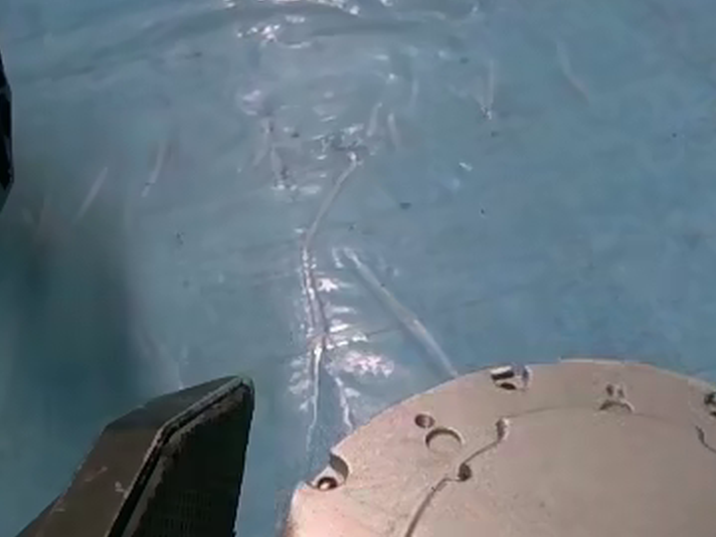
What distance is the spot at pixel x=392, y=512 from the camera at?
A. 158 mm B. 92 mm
B
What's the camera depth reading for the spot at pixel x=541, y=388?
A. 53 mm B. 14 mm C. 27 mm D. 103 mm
D
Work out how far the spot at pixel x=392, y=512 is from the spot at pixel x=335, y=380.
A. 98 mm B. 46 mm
A
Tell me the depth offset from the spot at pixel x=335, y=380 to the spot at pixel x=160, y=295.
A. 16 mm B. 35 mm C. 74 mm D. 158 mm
B
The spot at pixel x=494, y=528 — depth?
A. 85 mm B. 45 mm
A
